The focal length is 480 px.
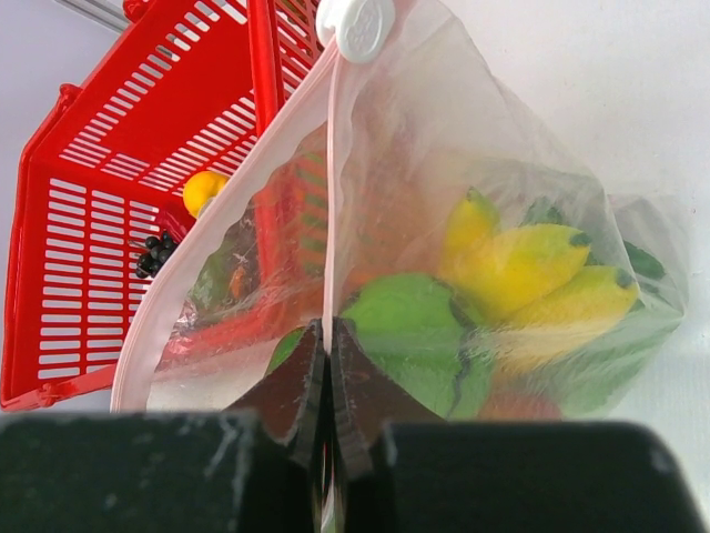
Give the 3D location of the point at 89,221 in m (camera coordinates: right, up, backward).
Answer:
(-0.332, 0.056, -0.581)

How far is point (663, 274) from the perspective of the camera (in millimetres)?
318

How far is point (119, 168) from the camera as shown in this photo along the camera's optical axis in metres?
0.590

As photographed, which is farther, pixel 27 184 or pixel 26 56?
pixel 26 56

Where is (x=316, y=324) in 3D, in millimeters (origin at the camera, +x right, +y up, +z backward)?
(-11, -17, -136)

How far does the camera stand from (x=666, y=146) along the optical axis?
1.114 ft

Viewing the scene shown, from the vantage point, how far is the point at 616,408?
333mm

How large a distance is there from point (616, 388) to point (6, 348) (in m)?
0.564

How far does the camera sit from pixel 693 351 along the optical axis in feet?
1.030

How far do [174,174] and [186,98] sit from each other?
0.512 ft

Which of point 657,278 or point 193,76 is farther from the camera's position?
point 193,76

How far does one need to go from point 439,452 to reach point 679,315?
13.81 inches

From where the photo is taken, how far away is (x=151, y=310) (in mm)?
155

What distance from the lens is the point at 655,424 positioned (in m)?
0.322

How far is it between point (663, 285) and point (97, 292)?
0.577 m

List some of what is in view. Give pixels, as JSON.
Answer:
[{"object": "white slider", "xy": [357, 24]}, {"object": "pink zipper", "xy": [330, 200]}]

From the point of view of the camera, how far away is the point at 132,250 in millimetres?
614

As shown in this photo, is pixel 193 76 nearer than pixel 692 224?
No
